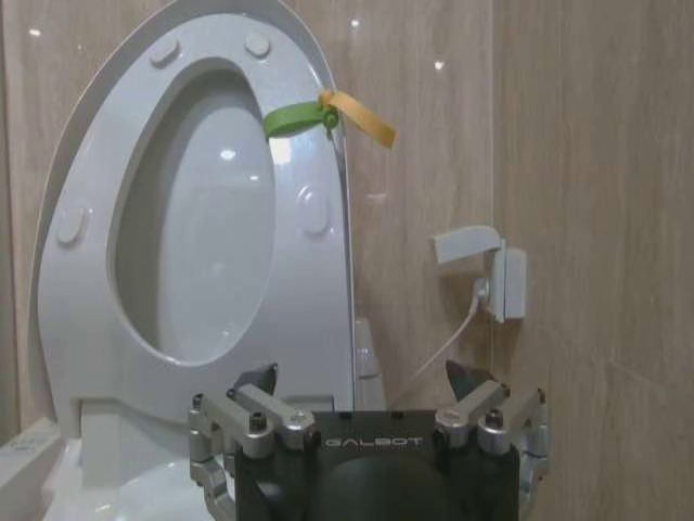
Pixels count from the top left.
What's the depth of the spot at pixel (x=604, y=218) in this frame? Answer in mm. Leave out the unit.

422

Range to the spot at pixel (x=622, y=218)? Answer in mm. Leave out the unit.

395

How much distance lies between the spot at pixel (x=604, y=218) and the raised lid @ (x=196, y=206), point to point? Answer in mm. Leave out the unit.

530

